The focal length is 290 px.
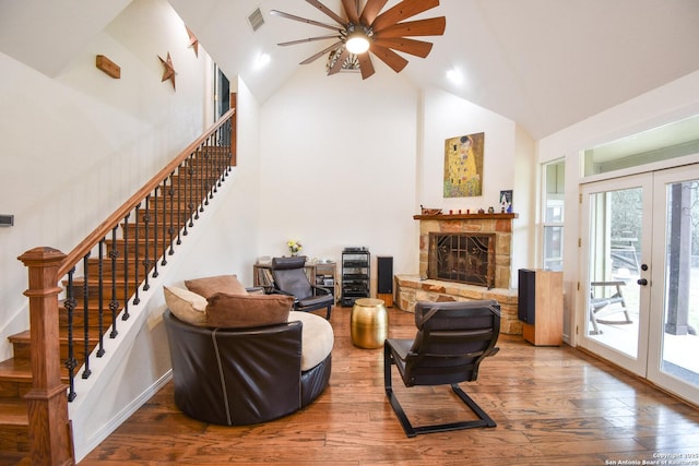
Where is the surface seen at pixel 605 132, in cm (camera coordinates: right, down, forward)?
(283, -111, 317)

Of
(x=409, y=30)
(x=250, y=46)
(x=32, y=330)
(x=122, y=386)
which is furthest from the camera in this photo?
(x=250, y=46)

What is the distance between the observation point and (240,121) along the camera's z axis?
4.33m

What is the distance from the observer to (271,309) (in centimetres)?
202

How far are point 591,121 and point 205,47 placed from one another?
478 centimetres

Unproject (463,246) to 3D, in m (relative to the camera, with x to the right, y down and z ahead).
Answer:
(1.91, 0.22, 4.81)

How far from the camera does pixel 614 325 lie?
10.5 ft

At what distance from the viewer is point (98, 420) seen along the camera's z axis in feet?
6.19

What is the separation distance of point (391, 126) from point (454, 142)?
1239 mm

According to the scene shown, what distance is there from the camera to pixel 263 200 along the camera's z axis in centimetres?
546

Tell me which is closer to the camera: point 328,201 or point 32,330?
point 32,330

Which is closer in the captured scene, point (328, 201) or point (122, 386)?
point (122, 386)

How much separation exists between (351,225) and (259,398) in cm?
378

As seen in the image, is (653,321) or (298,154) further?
(298,154)

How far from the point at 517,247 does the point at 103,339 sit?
4978mm

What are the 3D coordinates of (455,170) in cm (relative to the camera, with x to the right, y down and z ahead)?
(187, -109, 504)

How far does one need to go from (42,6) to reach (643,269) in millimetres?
5500

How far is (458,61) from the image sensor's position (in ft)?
13.9

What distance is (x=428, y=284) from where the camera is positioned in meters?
4.77

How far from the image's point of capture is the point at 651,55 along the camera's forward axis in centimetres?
252

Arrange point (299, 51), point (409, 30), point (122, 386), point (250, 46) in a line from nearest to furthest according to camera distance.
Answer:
point (122, 386) < point (409, 30) < point (250, 46) < point (299, 51)

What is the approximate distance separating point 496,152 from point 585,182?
1442mm

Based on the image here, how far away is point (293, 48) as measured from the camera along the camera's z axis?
4.75 metres
